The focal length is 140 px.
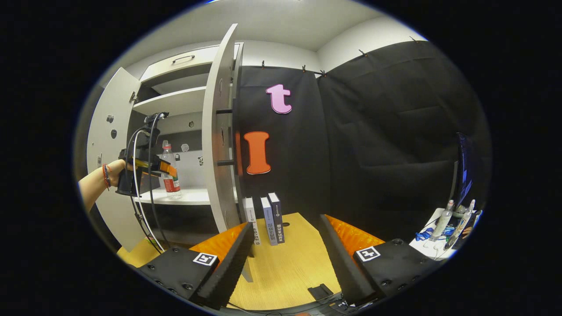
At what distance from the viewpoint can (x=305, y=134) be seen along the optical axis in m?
1.088

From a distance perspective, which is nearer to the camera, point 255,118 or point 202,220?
point 202,220

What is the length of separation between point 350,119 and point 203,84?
3.334 feet

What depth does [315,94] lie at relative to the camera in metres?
1.107

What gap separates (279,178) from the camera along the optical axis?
1.049 metres

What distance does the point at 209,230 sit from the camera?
0.549 m

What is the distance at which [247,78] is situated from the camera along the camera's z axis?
97.0 centimetres

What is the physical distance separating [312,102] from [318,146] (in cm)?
44.2

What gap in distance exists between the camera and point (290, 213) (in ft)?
3.483

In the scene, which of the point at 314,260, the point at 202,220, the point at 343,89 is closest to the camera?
the point at 314,260

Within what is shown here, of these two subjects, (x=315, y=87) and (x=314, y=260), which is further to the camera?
(x=315, y=87)

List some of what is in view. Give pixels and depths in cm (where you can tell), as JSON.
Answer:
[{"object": "monitor", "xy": [463, 171]}, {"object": "wooden table", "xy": [290, 263], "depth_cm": 46.2}, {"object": "bottle", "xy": [167, 154], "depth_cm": 42.6}]

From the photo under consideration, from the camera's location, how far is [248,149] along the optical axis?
0.986 m

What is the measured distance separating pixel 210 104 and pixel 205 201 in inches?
14.98

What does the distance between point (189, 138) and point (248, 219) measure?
586mm

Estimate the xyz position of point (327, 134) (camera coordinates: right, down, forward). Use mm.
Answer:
(396, -257, 1142)

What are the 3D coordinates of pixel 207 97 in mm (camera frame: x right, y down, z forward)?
(-124, -122, 189)

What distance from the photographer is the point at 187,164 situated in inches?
25.87
